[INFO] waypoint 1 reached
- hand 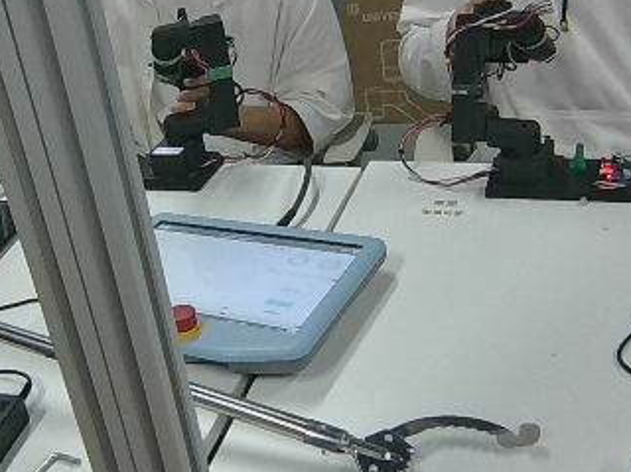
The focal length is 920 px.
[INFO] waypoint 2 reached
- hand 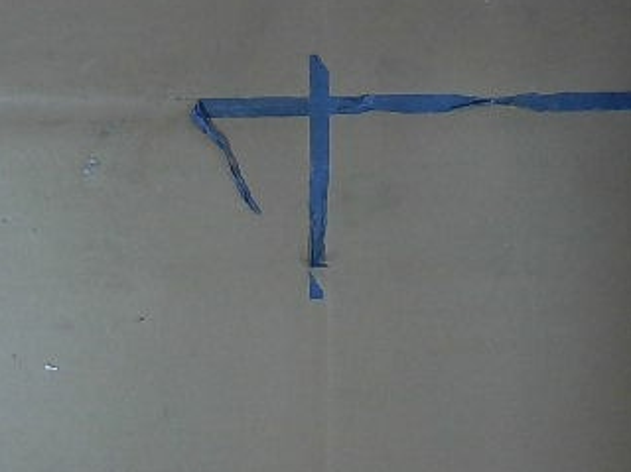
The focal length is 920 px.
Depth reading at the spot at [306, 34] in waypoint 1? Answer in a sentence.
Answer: Relative to the camera, the spot at [306, 34] in waypoint 1 sits at a depth of 1517 mm.
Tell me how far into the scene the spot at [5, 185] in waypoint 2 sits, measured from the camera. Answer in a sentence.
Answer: The depth of the spot at [5, 185] in waypoint 2 is 460 mm.
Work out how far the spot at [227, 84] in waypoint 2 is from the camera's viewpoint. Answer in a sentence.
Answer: The camera is separated from the spot at [227, 84] in waypoint 2 by 467 mm.
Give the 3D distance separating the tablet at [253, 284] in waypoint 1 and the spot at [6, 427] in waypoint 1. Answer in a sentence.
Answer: From the tablet at [253, 284] in waypoint 1 to the spot at [6, 427] in waypoint 1 it is 270 mm.
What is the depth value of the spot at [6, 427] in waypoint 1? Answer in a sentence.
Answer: From where the picture was taken, the spot at [6, 427] in waypoint 1 is about 790 mm away.
